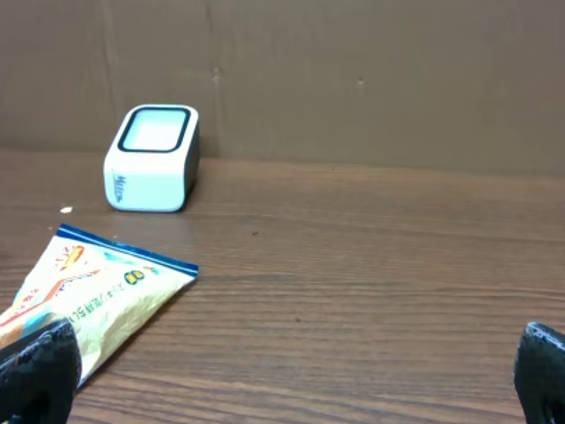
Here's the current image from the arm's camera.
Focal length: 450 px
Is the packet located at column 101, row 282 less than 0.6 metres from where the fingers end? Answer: yes
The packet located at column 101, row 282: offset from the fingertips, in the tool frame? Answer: left 0.139 metres, down 0.129 metres, forward 0.190 metres
